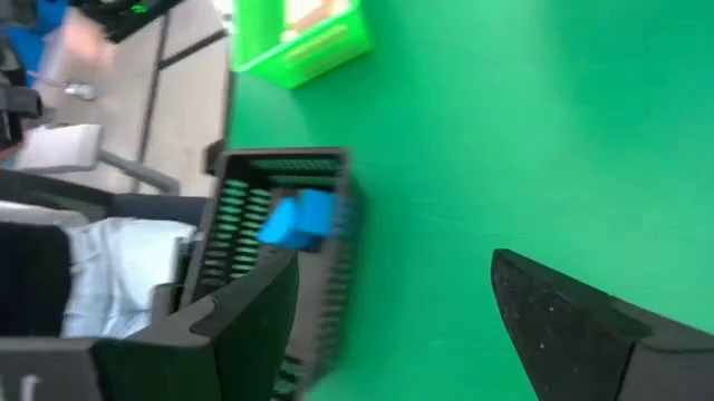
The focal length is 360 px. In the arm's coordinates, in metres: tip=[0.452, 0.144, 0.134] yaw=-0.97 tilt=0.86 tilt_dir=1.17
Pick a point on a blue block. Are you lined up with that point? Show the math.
Blue block: at (304, 218)
Where the gripper would land if lowered vertically: (492, 294)
Gap right in the image ≈ -0.111 m
Gap up in the image ≈ 0.053 m
Image right, in the arm's axes = (cos(yaw), sin(yaw)) = (cos(-0.97), sin(-0.97)) = (0.565, -0.825)
Image up, in the arm's axes = (-sin(yaw), cos(yaw)) = (0.825, 0.565)
Move = gap right × image right + gap up × image up = -0.111 × (0.565, -0.825) + 0.053 × (0.825, 0.565) = (-0.019, 0.122) m
Goal = tip + move = (0.452, 0.144) + (-0.019, 0.122) = (0.433, 0.266) m
Distance to move = √((-0.019)² + 0.122²) = 0.123 m
Lined up (within 0.02 m)? 0.123 ≥ 0.02, so no
